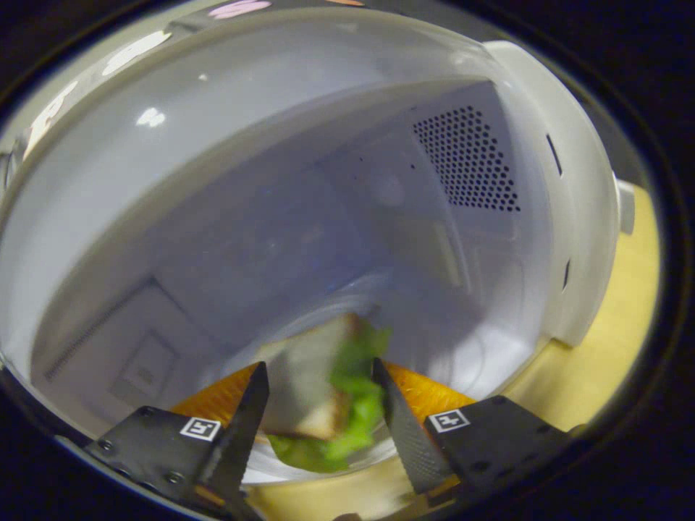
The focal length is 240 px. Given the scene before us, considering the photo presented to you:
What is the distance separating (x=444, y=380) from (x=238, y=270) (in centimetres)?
25.2

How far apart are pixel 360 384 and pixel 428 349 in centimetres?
6.9

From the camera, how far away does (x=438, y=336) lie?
0.16 m

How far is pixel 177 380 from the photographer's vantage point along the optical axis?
153 mm

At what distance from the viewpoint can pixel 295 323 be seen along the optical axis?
0.804 feet

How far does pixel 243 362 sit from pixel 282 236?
0.609ft

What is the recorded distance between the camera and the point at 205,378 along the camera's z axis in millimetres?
185

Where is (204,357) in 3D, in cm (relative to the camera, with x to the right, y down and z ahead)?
(-16.3, 13.0, 20.9)

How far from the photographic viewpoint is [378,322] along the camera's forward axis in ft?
0.66

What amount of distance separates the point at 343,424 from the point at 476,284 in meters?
0.13

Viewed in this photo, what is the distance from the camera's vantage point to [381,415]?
0.10 m

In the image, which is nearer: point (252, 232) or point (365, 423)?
point (365, 423)

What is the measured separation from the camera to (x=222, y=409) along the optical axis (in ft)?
0.22

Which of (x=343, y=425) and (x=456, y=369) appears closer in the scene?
(x=343, y=425)

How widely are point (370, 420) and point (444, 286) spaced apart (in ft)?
0.42

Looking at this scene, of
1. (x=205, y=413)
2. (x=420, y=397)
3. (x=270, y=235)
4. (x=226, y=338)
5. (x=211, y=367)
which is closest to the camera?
(x=205, y=413)

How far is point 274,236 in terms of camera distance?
0.934ft

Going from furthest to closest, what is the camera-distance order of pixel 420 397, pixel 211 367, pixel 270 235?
pixel 270 235, pixel 211 367, pixel 420 397

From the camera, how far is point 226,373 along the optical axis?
20.4 cm

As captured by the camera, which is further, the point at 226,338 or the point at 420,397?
the point at 226,338

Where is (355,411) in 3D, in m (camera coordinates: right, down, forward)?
(0.008, 0.091, 0.099)

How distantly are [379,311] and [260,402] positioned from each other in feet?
0.47

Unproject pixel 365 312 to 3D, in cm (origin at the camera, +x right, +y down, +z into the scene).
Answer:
(1.9, 5.7, 22.0)
